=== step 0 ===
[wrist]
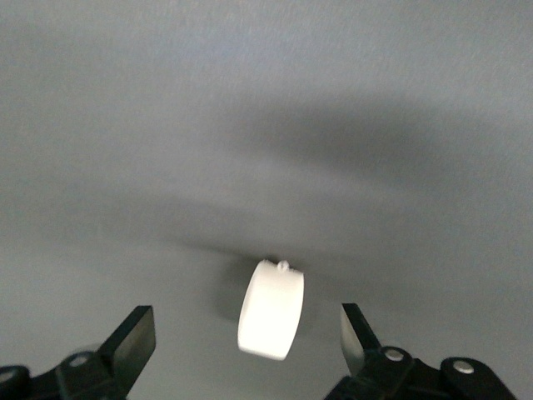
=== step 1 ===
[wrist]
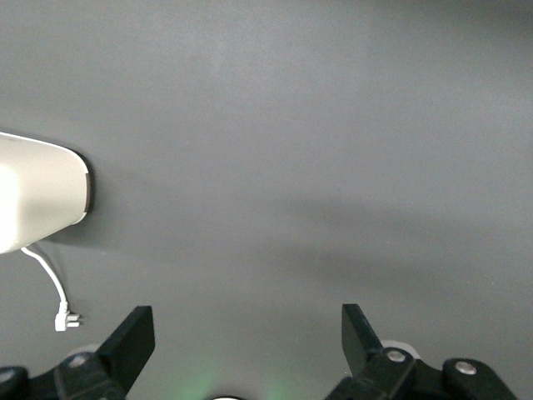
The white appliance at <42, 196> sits 41cm from the gripper's fingertips.
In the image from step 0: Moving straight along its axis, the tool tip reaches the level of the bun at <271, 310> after 4cm.
